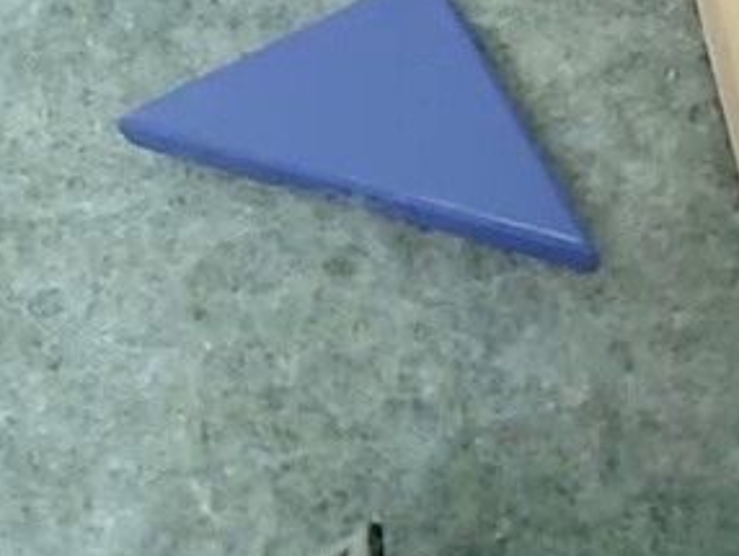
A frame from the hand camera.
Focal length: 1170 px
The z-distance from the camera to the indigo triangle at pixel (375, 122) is 0.131 meters.
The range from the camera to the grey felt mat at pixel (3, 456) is 0.126 meters.
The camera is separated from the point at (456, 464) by 0.121 meters.
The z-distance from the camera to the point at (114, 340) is 0.129 meters.
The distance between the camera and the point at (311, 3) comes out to 0.142 meters.
